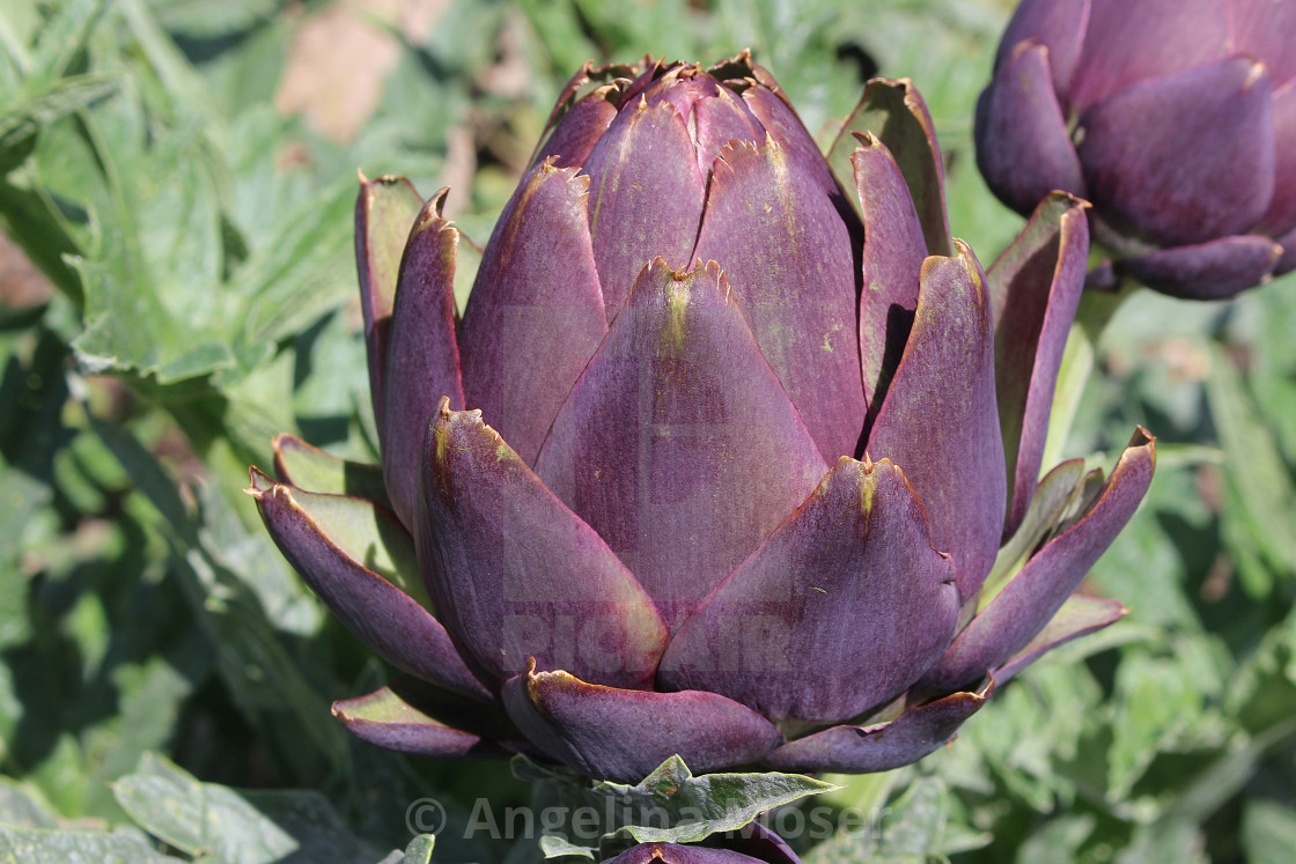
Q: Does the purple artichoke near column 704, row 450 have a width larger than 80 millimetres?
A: Yes.
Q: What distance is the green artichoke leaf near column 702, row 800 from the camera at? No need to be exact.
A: 248 millimetres.
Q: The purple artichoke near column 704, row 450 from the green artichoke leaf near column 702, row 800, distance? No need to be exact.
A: 48 millimetres.
